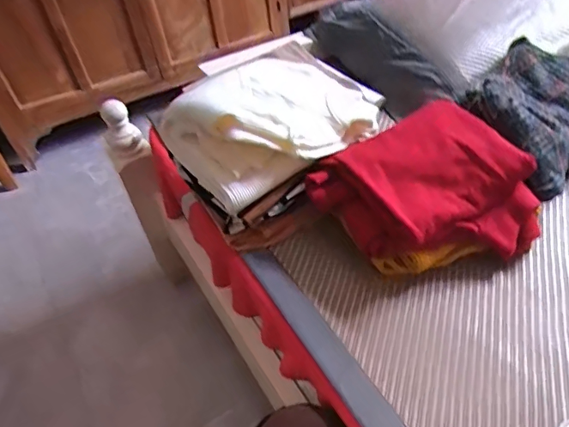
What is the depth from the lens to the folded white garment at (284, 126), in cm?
68.7
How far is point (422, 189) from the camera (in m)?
0.599
